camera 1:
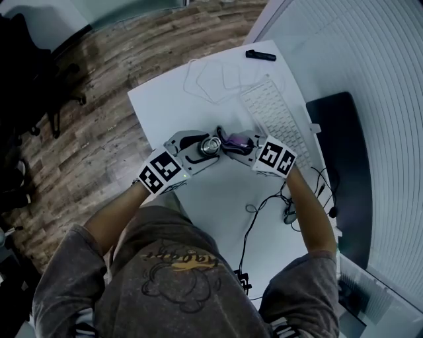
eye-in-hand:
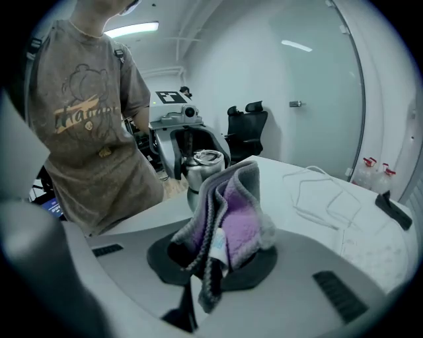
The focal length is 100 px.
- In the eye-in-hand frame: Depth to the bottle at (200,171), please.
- That's 0.3 feet.
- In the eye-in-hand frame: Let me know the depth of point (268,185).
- The camera is 0.8 feet from point (268,185).
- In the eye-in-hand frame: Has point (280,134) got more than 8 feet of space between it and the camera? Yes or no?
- No
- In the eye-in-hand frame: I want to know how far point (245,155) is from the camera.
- It's roughly 4.4 feet from the lens.
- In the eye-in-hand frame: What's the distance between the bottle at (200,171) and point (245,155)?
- The distance is about 4.3 feet.
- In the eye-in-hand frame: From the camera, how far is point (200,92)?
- It's 8.2 feet away.
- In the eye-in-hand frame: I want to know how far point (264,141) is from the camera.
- About 5.5 feet from the camera.
